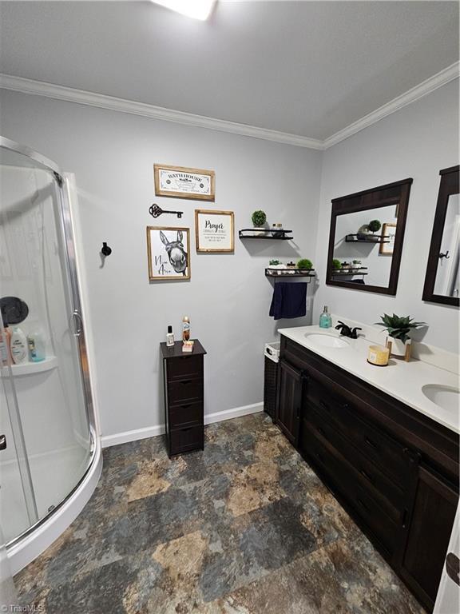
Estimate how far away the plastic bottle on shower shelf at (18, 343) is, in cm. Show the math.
Opposite edges: (16, 326), (20, 364)
True size ≈ 25.2 cm
Apparent size = sqrt((20 - 16)^2 + (364 - 326)^2) = 38 px
Focal length ≈ 260 px
Distance from the camera = focal length * true size / apparent size = 260 * 25.2 / 38 = 172.4 cm
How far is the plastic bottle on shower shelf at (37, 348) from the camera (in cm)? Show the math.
Opposite edges: (34, 331), (38, 362)
True size ≈ 21.5 cm
Apparent size = sqrt((38 - 34)^2 + (362 - 331)^2) = 31 px
Distance from the camera = focal length * true size / apparent size = 260 * 21.5 / 31 = 180.3 cm
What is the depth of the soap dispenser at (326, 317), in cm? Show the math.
Opposite edges: (325, 305), (325, 329)
True size ≈ 21.7 cm
Apparent size = 329 - 305 = 24 px
Distance from the camera = focal length * true size / apparent size = 260 * 21.7 / 24 = 235.1 cm
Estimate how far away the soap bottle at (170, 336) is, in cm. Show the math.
Opposite edges: (169, 325), (169, 347)
True size ≈ 17.7 cm
Apparent size = 347 - 325 = 22 px
Distance from the camera = focal length * true size / apparent size = 260 * 17.7 / 22 = 209.2 cm
